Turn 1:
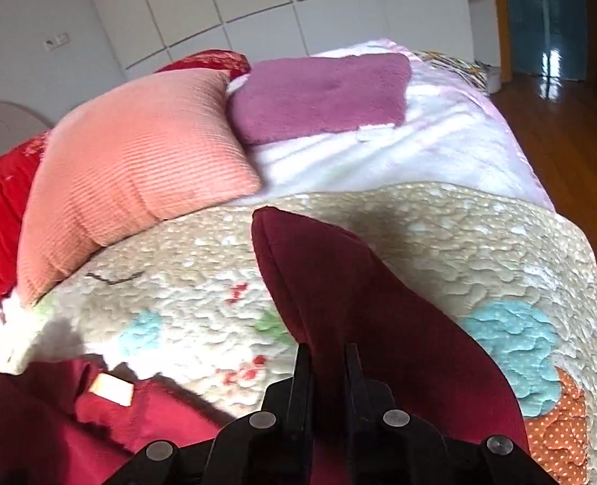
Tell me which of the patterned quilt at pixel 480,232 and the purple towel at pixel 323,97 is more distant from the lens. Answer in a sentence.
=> The purple towel is further.
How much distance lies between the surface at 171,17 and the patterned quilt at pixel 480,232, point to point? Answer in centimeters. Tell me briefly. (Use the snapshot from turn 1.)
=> Close to 208.1 cm.
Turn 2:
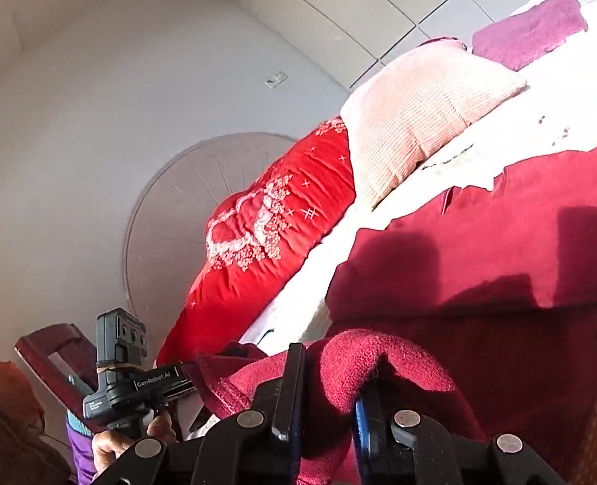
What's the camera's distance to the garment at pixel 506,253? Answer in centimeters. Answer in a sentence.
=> I'd say 25.4 cm.
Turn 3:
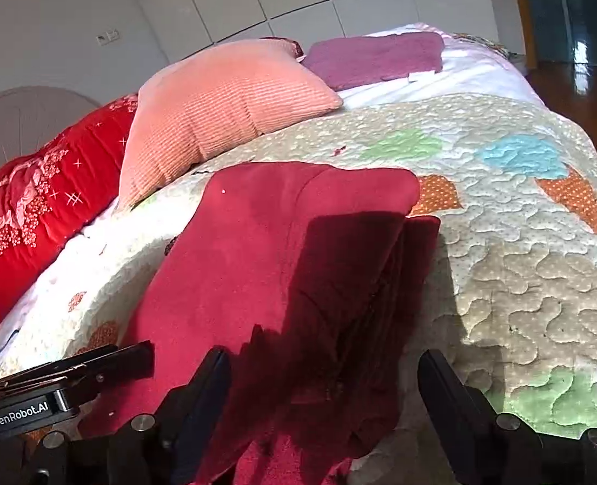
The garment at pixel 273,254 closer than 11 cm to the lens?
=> no
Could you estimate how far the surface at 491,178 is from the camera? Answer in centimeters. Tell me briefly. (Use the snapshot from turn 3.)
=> Maybe 25.6 cm.
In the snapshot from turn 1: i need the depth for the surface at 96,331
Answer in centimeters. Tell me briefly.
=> About 30.4 cm from the camera.
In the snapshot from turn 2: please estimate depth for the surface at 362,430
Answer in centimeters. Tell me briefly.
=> Roughly 7.4 cm.
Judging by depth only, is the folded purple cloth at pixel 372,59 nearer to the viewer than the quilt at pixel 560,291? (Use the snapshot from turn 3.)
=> no
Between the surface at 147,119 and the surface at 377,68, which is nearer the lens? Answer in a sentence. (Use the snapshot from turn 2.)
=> The surface at 147,119 is the nearer one.
